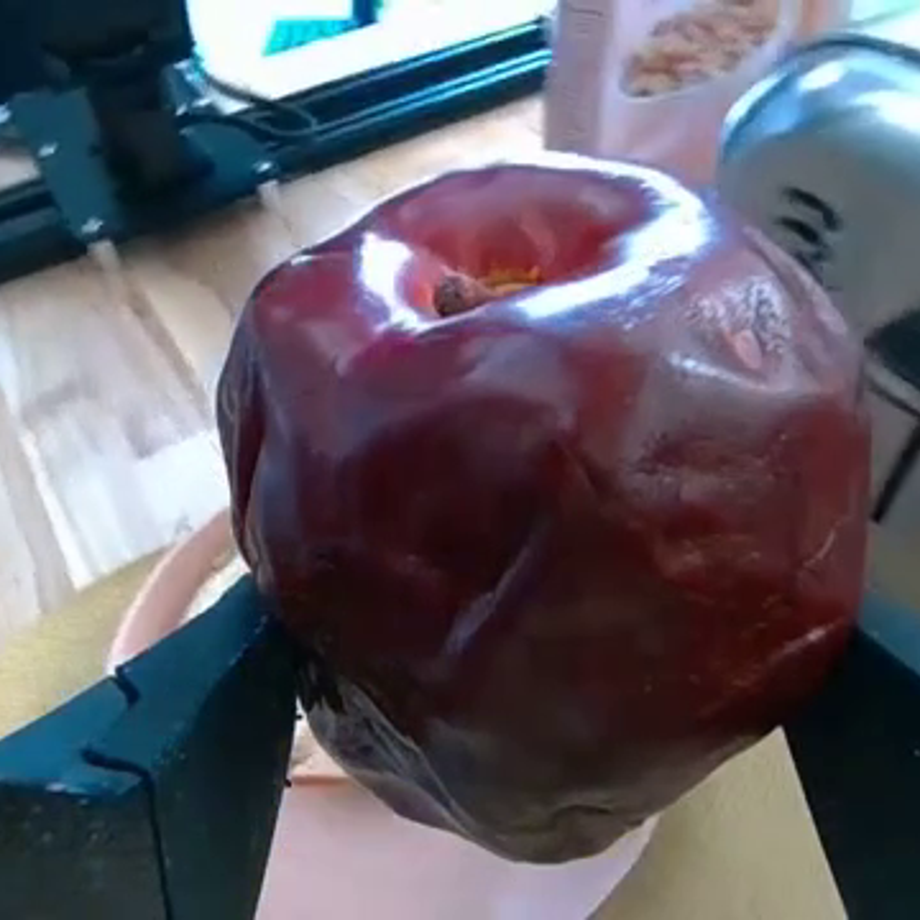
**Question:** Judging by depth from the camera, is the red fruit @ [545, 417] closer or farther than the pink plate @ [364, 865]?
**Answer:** Closer.

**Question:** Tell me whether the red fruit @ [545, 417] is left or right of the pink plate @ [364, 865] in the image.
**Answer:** Right.

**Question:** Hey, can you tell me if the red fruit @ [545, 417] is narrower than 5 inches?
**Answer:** Yes.

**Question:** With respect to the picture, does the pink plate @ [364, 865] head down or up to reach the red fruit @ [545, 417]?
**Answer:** Up.

